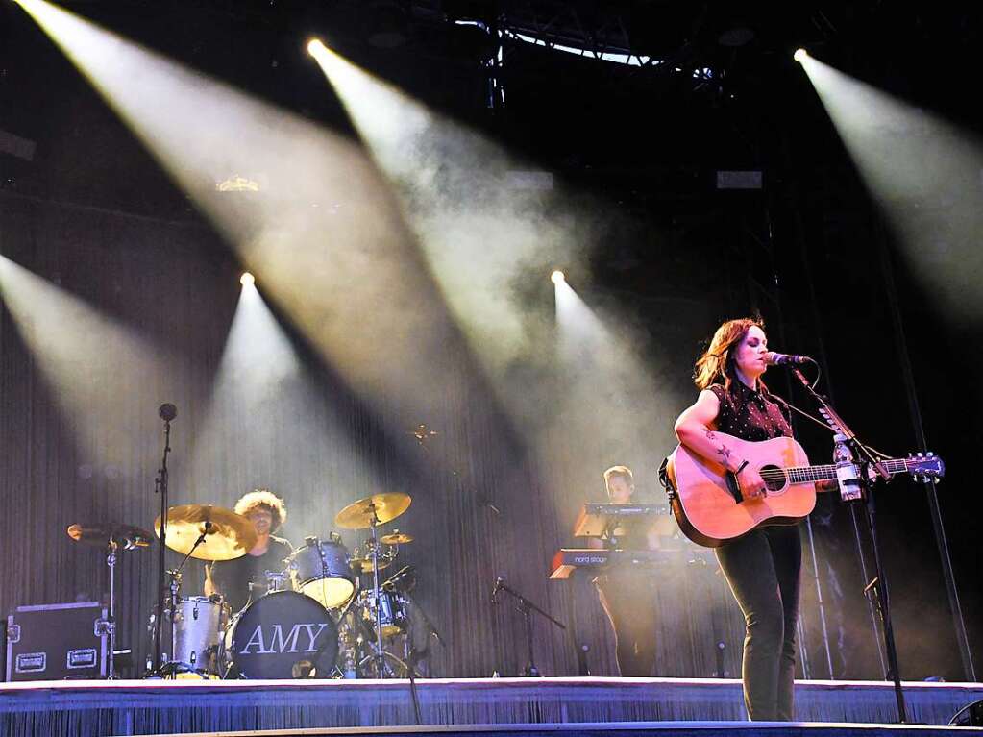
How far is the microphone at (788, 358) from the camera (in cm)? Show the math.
Edge pixels: (767, 361), (816, 361)
Real size across the line of sight ≈ 19.5 cm
Size in the image = 816 - 767 = 49 px
Focal length ≈ 1030 px
Depth = focal length · real size / size in the image = 1030 · 19.5 / 49 = 409.9 cm
